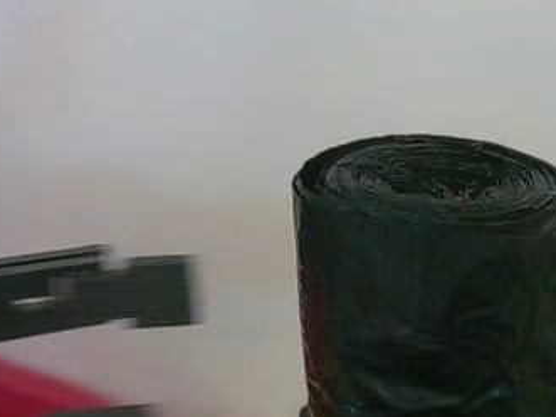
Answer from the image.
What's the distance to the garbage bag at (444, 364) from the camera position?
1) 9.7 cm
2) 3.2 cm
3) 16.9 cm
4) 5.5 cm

1

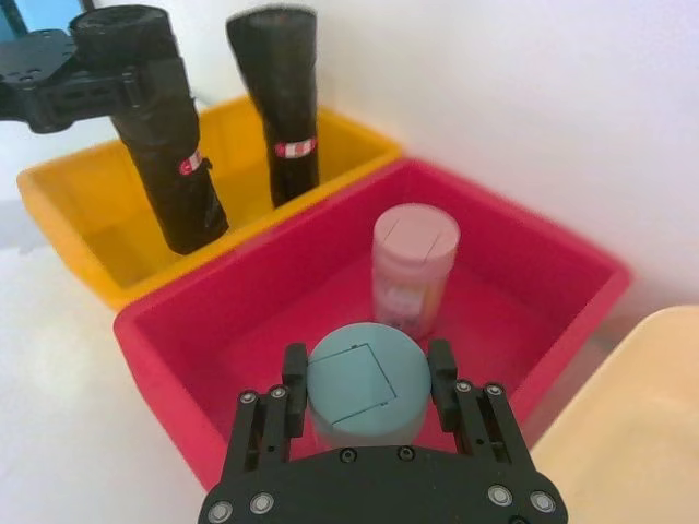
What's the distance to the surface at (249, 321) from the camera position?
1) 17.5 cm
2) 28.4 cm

2

